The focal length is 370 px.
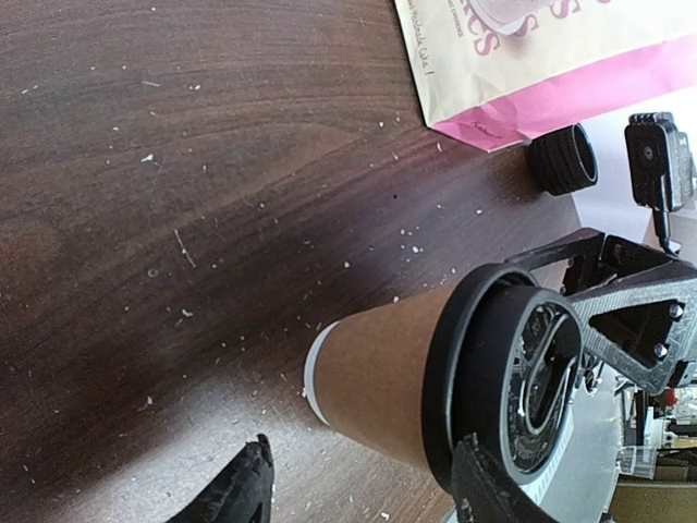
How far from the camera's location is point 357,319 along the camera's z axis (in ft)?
0.53

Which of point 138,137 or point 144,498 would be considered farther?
point 138,137

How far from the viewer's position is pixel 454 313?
104 millimetres

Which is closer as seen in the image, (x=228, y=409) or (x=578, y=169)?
(x=228, y=409)

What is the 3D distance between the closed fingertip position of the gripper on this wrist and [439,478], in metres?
0.03

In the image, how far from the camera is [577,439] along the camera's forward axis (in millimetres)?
423

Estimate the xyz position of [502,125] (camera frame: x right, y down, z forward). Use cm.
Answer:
(11.9, -12.1, 27.1)

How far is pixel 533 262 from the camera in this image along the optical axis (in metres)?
0.20

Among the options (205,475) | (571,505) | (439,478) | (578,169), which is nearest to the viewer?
(439,478)

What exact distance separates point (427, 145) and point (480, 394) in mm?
227

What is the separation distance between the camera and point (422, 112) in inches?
10.97

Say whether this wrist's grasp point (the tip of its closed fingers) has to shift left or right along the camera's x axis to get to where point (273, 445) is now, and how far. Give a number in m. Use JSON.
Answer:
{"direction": "left", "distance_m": 0.041}

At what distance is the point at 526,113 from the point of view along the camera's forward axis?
24.7cm

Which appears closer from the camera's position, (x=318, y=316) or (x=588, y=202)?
(x=318, y=316)

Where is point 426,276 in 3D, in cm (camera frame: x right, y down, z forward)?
(4.6, 0.3, 24.6)

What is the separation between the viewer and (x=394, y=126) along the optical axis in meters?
0.25

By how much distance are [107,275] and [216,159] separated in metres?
0.07

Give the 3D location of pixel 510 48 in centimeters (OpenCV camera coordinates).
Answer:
(11.0, -16.2, 21.6)

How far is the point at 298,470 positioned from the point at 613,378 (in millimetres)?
730

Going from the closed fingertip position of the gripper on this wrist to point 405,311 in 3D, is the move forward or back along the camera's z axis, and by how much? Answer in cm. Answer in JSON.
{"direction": "forward", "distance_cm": 3.8}

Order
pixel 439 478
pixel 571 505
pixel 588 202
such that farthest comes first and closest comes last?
pixel 588 202 > pixel 571 505 > pixel 439 478

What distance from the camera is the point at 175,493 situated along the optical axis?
122mm

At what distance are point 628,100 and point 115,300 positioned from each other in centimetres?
37.0

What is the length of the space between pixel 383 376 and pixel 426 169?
19.2cm

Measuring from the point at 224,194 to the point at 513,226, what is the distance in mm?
297

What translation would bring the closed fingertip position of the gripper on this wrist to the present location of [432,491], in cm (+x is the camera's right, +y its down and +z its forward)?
(5.0, 10.0, 12.7)

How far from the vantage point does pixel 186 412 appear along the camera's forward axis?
133mm
